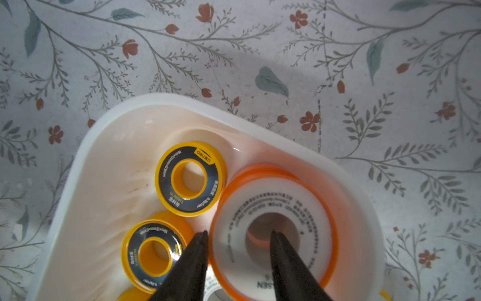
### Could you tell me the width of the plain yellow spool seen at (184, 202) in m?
0.057

